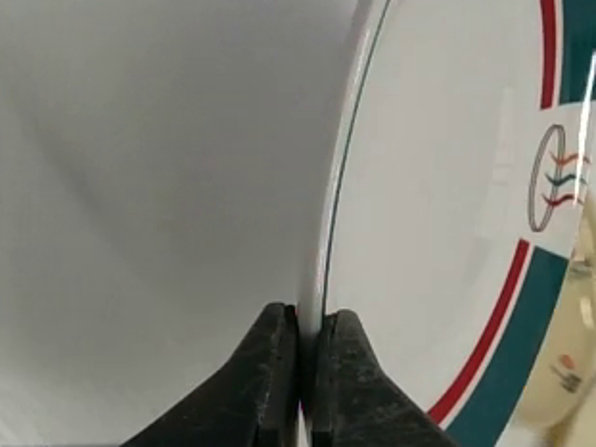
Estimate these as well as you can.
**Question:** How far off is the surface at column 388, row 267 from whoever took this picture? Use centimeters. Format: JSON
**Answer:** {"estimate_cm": 19.0}

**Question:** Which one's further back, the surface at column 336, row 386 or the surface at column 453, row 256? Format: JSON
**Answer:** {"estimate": "surface at column 453, row 256"}

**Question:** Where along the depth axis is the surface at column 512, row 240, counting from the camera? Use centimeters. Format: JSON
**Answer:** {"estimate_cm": 23.7}

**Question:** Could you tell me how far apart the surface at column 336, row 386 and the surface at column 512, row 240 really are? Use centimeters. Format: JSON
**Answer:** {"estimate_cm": 15.1}

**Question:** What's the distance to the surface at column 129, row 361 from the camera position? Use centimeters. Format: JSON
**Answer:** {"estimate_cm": 24.1}

